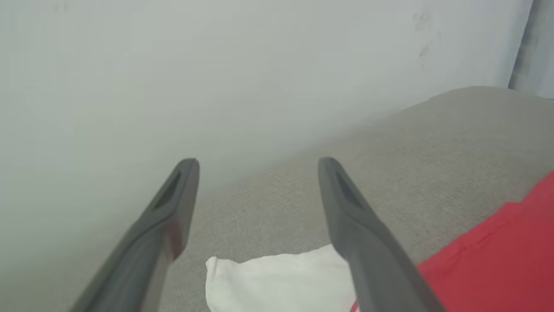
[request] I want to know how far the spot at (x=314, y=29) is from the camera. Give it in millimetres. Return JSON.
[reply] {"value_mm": 591}
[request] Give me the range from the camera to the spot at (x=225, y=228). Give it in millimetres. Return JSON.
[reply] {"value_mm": 353}
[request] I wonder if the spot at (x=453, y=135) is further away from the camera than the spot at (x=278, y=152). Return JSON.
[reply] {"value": false}
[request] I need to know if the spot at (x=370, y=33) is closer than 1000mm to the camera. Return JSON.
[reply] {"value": true}
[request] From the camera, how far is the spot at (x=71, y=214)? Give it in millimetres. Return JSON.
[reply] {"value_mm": 505}
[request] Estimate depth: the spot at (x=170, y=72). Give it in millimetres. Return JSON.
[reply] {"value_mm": 491}
